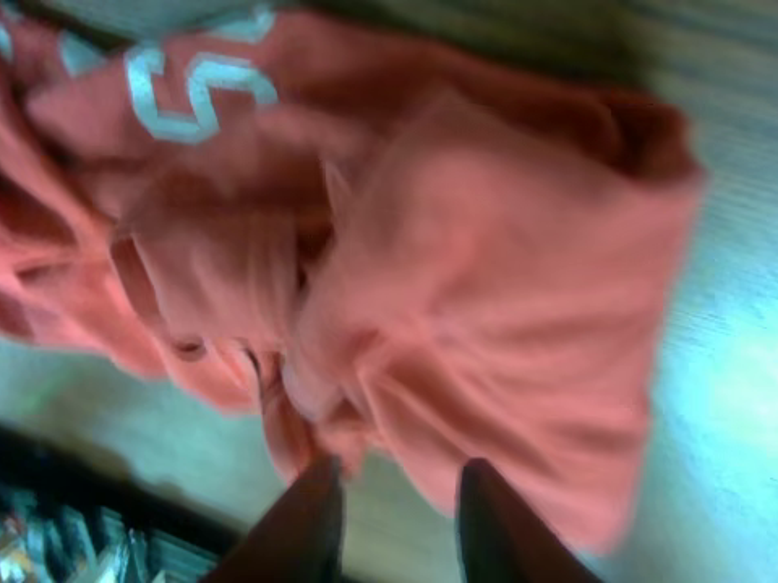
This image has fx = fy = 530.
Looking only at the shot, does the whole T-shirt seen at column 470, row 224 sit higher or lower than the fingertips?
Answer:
In the shot, the whole T-shirt seen at column 470, row 224 appears higher than the fingertips.
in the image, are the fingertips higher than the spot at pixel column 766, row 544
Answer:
Yes.
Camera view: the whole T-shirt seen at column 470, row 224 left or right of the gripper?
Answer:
Pretty sure it's right.
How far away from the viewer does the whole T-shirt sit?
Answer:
Maybe 12.9 cm.
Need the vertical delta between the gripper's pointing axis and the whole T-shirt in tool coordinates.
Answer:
Around 3.2 cm up, I think.
